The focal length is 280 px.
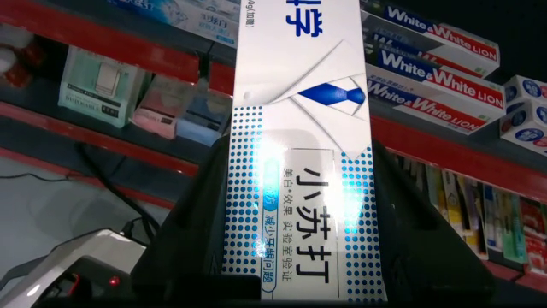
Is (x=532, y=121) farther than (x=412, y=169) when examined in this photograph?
No

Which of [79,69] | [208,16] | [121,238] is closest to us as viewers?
[208,16]

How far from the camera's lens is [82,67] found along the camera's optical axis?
700mm

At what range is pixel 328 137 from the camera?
0.346ft

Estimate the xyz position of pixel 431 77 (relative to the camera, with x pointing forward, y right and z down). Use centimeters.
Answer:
(31.5, 18.6, -8.7)

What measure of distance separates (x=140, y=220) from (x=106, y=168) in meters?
0.238

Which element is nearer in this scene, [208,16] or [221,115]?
[208,16]

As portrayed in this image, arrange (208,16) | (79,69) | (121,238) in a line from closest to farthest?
(208,16) < (79,69) < (121,238)

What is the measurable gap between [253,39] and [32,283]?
1058 mm

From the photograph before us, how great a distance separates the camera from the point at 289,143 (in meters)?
0.106

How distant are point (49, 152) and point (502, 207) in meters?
1.537

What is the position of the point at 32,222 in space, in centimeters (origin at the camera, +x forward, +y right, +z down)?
(106.6, -88.0, 25.7)

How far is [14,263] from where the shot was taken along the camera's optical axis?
3.347ft

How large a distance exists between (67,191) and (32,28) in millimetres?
938

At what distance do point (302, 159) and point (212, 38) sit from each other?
0.984 feet

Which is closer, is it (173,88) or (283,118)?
(283,118)

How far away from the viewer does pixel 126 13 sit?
0.358 m

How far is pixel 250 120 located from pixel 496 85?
1.178 feet

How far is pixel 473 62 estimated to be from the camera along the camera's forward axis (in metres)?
0.354

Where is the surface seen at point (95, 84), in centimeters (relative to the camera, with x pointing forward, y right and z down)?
(70.4, -42.9, -17.6)

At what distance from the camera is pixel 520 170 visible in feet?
1.176

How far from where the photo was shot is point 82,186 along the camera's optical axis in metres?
1.122

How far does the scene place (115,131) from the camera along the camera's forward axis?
73.1cm
